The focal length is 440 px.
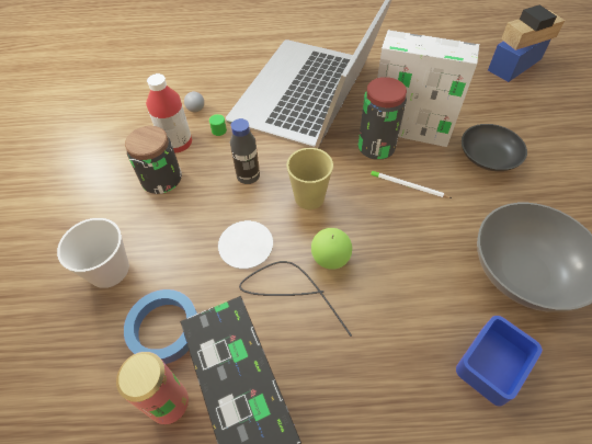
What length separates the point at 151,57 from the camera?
104.1cm

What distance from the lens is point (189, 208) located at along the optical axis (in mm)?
788

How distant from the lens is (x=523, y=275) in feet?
2.296

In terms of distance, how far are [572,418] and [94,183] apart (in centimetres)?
83.6

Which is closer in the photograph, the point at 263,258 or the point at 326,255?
the point at 326,255

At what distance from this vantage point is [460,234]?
0.749 metres

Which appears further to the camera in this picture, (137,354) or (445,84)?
(445,84)

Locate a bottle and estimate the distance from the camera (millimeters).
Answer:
(168, 113), 781 millimeters

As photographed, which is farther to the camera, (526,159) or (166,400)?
(526,159)

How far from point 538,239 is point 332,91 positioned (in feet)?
1.611

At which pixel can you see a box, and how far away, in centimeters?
[429,81], 75.0 centimeters

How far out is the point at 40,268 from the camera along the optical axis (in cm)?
72.8

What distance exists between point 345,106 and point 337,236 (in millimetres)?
367

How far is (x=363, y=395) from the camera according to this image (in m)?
0.612

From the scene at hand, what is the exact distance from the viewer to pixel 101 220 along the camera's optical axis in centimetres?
68.1

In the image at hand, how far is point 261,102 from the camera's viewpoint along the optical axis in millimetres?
925

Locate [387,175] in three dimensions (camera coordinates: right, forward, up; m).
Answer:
(0.168, 0.811, 0.086)

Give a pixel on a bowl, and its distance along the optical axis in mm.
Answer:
[493, 147], 851 mm

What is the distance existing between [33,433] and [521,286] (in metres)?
0.716

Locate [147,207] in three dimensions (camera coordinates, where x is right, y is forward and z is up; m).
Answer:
(-0.267, 0.792, 0.027)

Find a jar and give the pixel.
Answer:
[382, 117]
